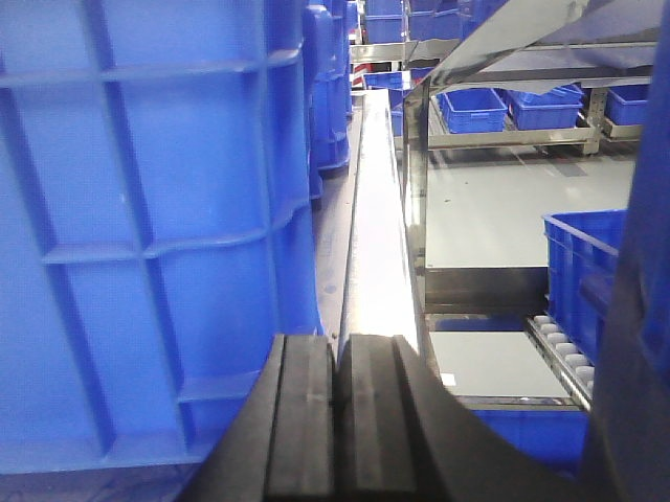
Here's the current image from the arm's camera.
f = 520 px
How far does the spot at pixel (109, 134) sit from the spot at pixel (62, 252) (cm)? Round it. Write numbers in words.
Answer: Four centimetres.
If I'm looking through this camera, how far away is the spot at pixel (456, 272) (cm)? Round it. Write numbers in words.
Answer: Eighty-three centimetres.
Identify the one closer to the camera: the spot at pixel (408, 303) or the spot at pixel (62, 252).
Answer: The spot at pixel (62, 252).
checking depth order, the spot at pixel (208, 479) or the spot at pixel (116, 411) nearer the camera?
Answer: The spot at pixel (208, 479).
